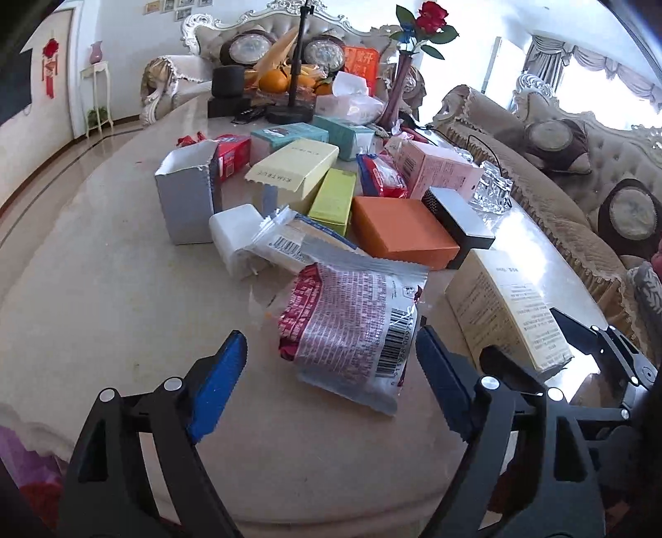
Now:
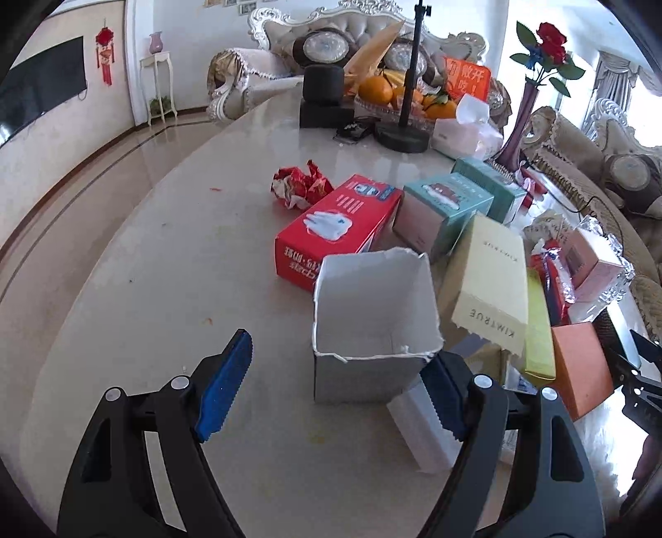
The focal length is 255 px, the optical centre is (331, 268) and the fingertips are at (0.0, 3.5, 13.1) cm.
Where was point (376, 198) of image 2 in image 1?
[231, 142]
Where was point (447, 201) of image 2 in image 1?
[276, 134]
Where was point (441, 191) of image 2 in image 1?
[276, 130]
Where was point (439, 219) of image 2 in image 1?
[267, 144]
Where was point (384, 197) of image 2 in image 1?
[237, 141]
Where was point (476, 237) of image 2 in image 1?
[287, 146]
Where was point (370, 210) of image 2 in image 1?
[222, 148]
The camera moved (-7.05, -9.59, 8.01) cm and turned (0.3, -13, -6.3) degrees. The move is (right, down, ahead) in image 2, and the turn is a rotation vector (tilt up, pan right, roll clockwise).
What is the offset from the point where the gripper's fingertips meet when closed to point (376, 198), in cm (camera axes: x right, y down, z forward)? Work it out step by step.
Same point in image 1: (231, 142)
Lens distortion: too large to triangulate
Depth by eye ≈ 18.0 cm
Right of the camera ≈ 3.3 cm
Down from the camera ≈ -5.2 cm
Offset = (right, down, depth) − fingertips = (3.3, -5.2, 18.0) − (0.0, 3.5, 13.1) = (3.3, -8.7, 4.9) cm
If I closed now, would that point be between the fingertips? no
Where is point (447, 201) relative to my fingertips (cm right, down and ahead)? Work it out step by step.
Same point in image 1: (276, 134)
Lens distortion: too large to triangulate
Depth by eye ≈ 16.7 cm
Right of the camera ≈ 8.5 cm
Down from the camera ≈ -4.9 cm
Offset = (right, down, depth) − fingertips = (8.5, -4.9, 16.7) − (0.0, 3.5, 13.1) = (8.5, -8.4, 3.6) cm
If I closed now, would that point be between the fingertips? no
